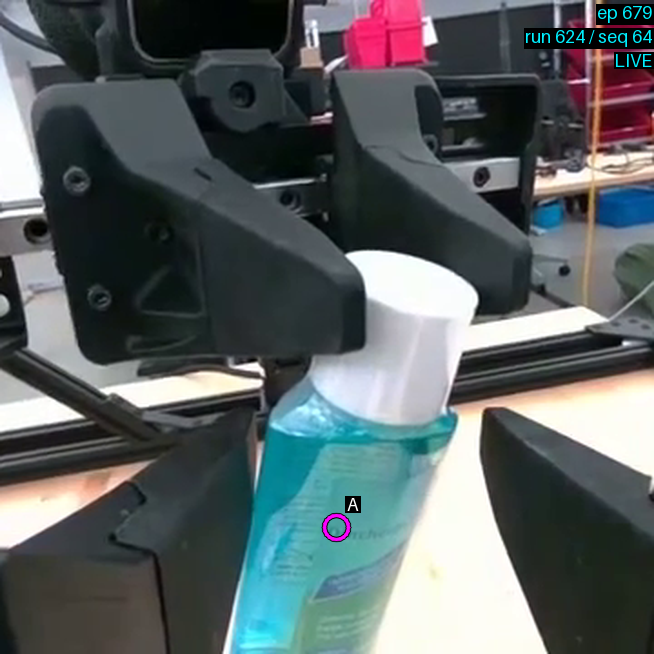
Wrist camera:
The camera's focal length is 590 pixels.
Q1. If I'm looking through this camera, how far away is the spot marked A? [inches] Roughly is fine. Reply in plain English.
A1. It's about 4 inches away.

